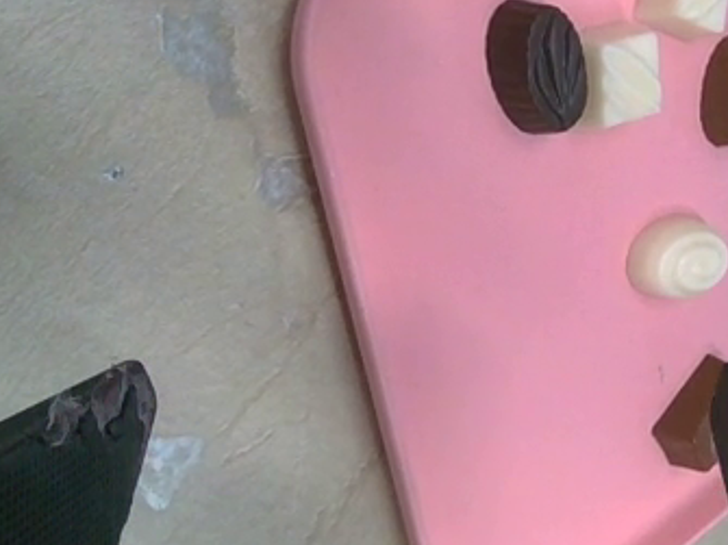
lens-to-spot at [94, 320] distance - 20.0 cm
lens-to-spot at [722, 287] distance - 31.0 cm
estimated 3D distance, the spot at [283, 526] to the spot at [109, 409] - 10.9 cm
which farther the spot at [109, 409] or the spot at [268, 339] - the spot at [268, 339]
